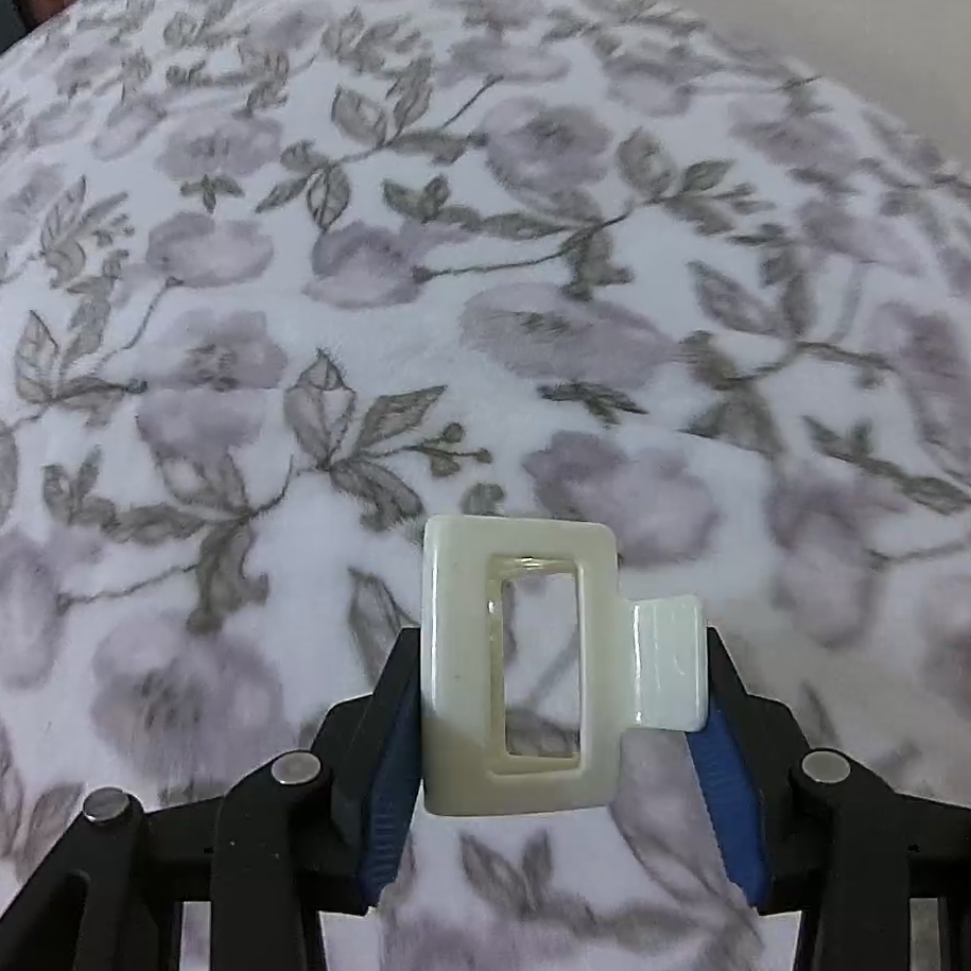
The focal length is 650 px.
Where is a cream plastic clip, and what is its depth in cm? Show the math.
Pixel: (640, 652)
Endpoints: (421, 665), (706, 665)
Apparent size = 706 - 421 = 285 px
Physical size ~ 4.5 cm
Depth = focal length * physical size / apparent size = 650 * 4.5 / 285 = 10.3 cm
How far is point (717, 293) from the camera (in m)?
0.253
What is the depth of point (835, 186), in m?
0.290
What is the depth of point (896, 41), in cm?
30.4
